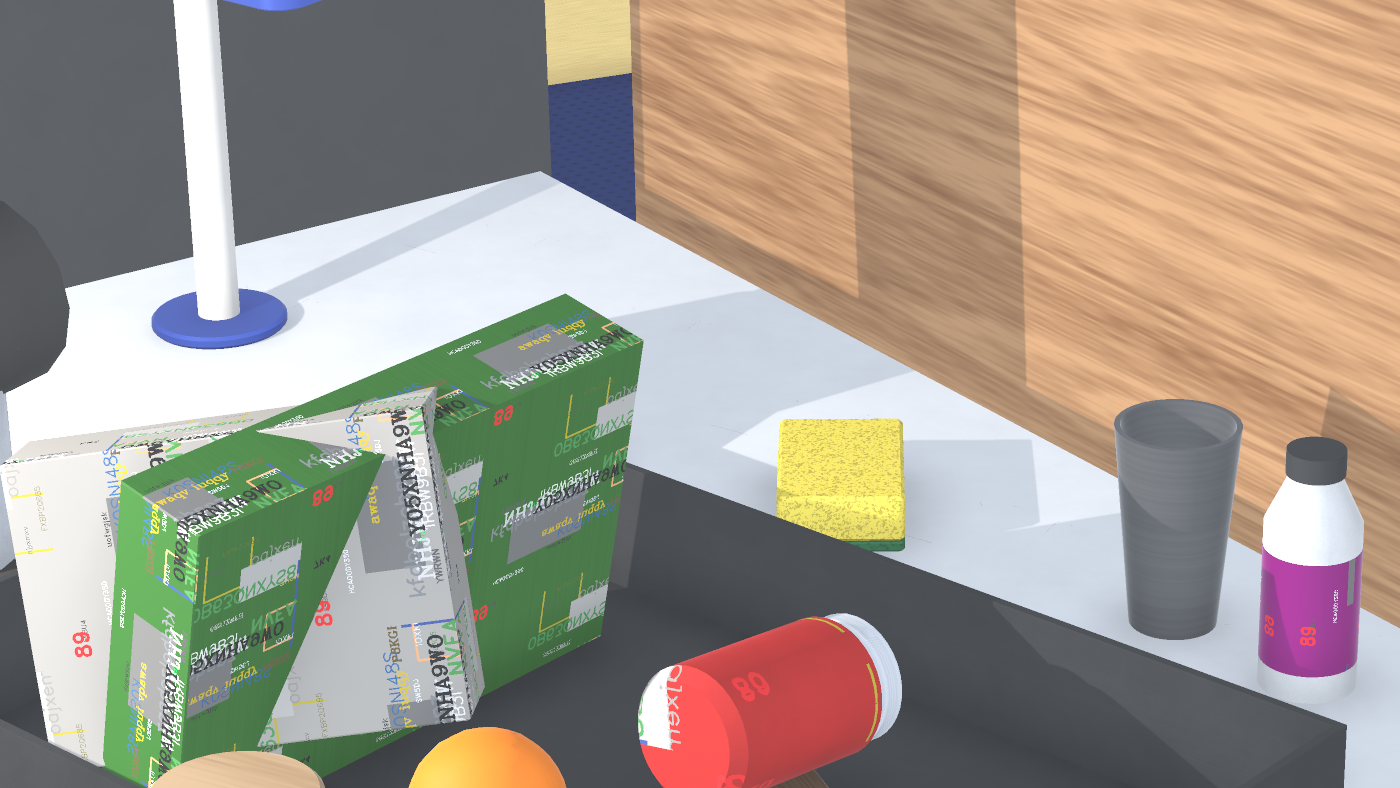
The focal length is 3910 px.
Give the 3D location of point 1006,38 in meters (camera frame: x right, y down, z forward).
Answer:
(0.184, -0.213, 2.346)

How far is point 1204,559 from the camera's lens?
79.16 inches

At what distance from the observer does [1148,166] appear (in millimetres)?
2260

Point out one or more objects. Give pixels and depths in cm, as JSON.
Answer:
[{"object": "cup", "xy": [1175, 511], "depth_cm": 199.4}, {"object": "box", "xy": [292, 510], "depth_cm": 179.5}]

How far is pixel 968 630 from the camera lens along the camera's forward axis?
1.928 m

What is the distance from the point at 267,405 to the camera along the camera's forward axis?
91.91 inches

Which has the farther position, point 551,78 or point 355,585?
point 551,78

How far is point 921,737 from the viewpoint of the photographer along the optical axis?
6.346 ft

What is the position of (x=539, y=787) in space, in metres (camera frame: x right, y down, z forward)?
(-0.073, 0.179, 1.775)

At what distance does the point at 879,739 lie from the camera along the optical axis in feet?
6.343

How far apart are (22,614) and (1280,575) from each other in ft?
2.070

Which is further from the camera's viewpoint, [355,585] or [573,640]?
[573,640]

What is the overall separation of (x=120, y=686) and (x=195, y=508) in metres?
0.115

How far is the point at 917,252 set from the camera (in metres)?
2.481

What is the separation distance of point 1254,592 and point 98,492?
628 mm

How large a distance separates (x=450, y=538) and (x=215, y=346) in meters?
0.588

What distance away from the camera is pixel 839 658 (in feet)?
5.990

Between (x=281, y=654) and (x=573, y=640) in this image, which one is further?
(x=573, y=640)
